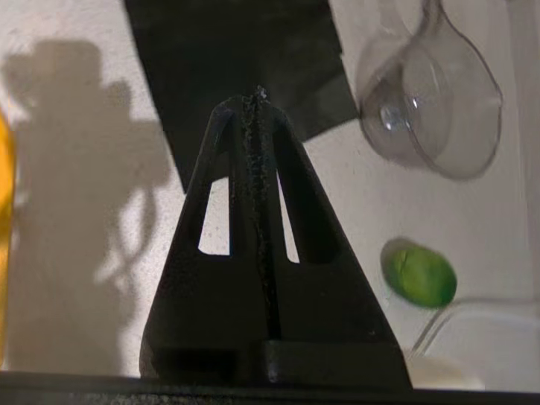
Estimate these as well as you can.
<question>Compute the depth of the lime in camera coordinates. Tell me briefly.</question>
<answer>50.2 cm.</answer>
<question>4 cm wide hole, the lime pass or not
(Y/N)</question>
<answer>N</answer>
